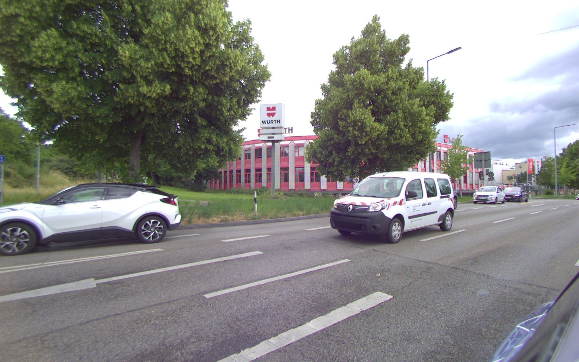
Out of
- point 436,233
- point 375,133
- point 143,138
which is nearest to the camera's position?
point 436,233

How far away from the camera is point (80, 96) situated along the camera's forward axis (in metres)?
9.25

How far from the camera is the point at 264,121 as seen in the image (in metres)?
27.1

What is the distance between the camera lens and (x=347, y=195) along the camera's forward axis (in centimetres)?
861

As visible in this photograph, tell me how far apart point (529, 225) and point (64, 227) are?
1390 cm

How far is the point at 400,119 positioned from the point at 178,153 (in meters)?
12.0

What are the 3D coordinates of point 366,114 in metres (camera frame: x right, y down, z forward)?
(4.34, -3.24, 16.03)

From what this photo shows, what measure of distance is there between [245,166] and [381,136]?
29.5 metres

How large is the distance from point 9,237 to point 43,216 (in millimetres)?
682

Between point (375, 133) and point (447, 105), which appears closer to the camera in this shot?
point (375, 133)

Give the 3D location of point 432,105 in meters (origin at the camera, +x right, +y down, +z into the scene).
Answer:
(8.72, -4.12, 17.74)

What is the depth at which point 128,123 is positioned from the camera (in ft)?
37.0

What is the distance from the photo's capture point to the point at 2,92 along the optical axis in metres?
10.7

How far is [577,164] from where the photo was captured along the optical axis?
54465 millimetres

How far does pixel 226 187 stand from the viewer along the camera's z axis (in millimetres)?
48909

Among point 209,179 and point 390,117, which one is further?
point 209,179

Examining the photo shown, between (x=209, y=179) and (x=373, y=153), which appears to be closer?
(x=373, y=153)

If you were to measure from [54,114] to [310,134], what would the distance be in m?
32.1

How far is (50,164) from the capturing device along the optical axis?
3269cm

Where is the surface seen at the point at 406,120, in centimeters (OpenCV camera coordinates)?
(689, -310, 1703)

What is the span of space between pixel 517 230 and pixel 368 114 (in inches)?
350

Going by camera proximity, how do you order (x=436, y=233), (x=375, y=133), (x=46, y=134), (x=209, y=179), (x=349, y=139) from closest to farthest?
1. (x=436, y=233)
2. (x=46, y=134)
3. (x=375, y=133)
4. (x=349, y=139)
5. (x=209, y=179)

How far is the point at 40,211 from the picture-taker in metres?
6.54
